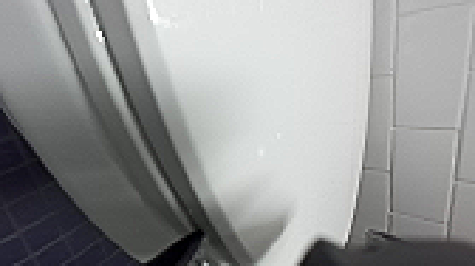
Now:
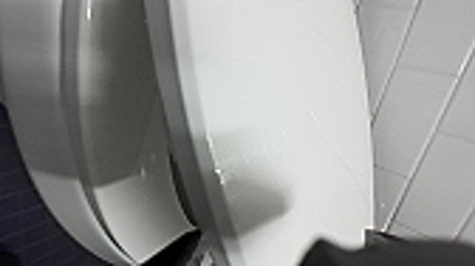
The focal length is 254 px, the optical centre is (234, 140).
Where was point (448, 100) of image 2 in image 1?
out of view
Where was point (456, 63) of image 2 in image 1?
out of view
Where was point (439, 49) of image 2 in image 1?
out of view
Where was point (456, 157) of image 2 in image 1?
out of view
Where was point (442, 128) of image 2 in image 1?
out of view
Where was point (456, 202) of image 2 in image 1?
out of view
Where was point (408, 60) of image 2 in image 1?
out of view
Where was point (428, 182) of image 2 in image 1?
out of view
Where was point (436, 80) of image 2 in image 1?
out of view
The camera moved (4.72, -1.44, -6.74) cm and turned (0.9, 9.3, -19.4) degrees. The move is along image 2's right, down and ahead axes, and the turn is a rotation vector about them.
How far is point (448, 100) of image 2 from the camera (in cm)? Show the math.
Match in image 1: out of view, so can't triangulate
Depth: about 38.3 cm
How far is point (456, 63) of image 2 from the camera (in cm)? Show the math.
Match in image 1: out of view, so can't triangulate
Depth: about 37.1 cm
